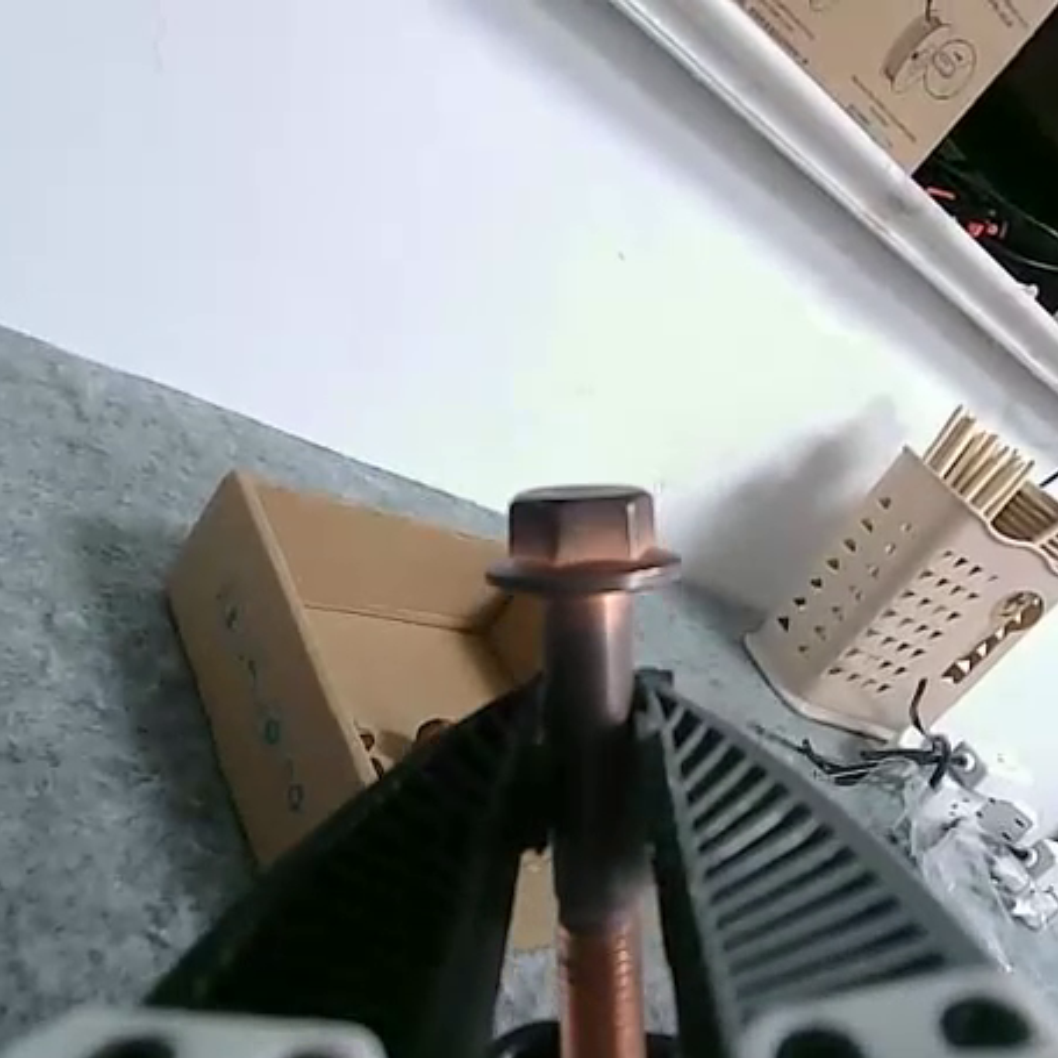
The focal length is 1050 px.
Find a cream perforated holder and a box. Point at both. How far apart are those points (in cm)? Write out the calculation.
Cream perforated holder: at (959, 552), depth ≈ 58.1 cm
Box: at (342, 626), depth ≈ 38.7 cm
Offset in the image plane ≈ 29.1 cm
Depth offset = 58.1 − 38.7 = 19.4 cm
Straight-line distance = √(offset in the image plane² + depth offset²) = √(29.1² + 19.4²) = 35.0 cm
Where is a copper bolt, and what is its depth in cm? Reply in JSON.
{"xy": [582, 547], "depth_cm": 10.5}
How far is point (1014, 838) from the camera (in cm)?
60.0
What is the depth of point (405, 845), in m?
0.103
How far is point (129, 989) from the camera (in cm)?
22.8
